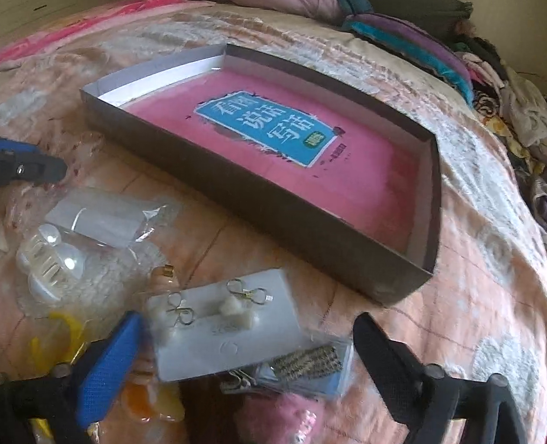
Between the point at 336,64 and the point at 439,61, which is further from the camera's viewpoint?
the point at 439,61

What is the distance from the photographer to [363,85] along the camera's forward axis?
0.413 m

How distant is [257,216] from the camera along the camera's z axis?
0.152 metres

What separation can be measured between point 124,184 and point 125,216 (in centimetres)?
3.7

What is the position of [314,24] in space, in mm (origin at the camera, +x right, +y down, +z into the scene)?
(190, -819, 864)

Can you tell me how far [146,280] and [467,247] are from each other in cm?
26.4

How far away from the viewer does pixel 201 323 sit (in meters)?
0.101

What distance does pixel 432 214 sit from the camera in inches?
6.49

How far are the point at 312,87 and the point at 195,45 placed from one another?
0.766ft

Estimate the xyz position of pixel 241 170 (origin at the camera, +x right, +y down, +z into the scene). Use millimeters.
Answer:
(-16, -27, 134)

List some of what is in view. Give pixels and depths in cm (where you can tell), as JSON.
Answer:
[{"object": "hair-clip packet", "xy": [307, 365], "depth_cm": 11.0}, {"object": "clear packet", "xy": [107, 217]}, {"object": "white earring card", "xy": [225, 326], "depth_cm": 10.2}, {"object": "orange clip", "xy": [150, 403], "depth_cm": 8.9}]

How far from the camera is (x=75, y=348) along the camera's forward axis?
0.095 meters

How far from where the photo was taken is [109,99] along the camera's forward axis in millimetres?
206

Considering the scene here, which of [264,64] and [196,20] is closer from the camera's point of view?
[264,64]

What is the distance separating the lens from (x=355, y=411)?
0.110 meters

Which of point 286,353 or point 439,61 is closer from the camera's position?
point 286,353

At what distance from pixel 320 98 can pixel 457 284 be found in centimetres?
25.4

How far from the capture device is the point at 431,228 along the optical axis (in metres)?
0.155
